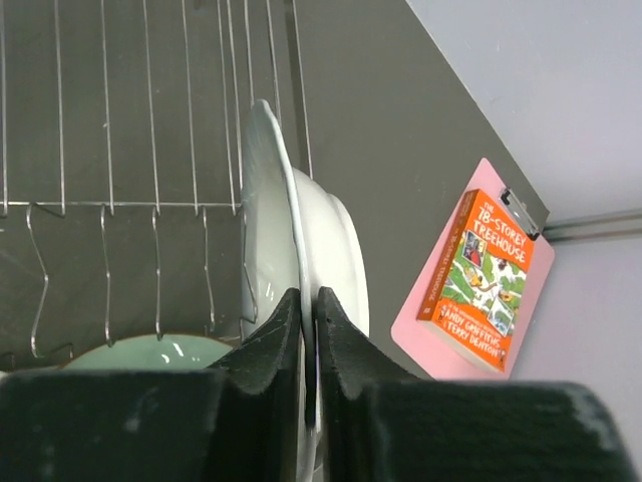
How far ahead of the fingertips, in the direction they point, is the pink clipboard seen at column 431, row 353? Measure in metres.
The forward offset of the pink clipboard seen at column 431, row 353 from the gripper's fingertips along the gripper's axis is 0.12 meters.
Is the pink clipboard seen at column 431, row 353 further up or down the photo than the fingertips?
In the photo, the pink clipboard seen at column 431, row 353 appears further down.
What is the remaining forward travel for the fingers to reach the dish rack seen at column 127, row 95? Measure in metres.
In the pointing direction, the distance still to close between the jaws and the dish rack seen at column 127, row 95 is 0.22 meters.
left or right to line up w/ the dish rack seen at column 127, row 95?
With respect to the fingers, the dish rack seen at column 127, row 95 is located on the left.
